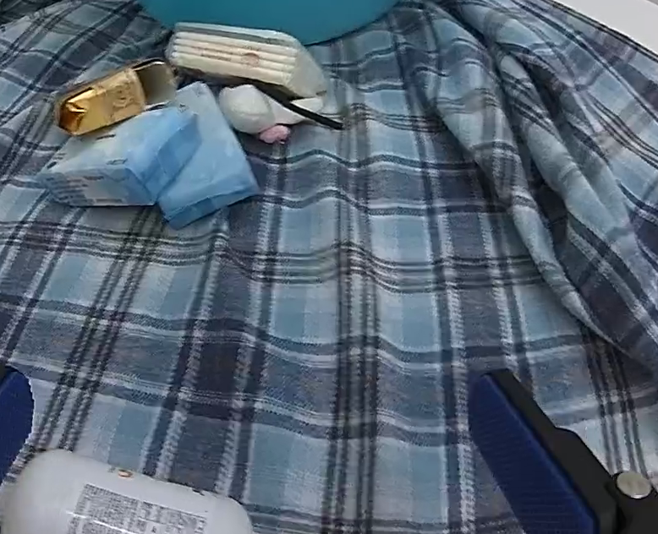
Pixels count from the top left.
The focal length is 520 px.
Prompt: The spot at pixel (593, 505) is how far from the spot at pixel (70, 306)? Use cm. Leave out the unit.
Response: 19.5

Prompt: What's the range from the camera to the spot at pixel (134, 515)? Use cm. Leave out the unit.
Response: 10.6

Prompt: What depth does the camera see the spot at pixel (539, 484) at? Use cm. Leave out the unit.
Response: 8.1

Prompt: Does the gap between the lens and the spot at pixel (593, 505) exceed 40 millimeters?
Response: yes

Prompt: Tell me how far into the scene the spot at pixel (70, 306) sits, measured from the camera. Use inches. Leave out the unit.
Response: 7.6

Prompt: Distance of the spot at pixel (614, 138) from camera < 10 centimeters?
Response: no

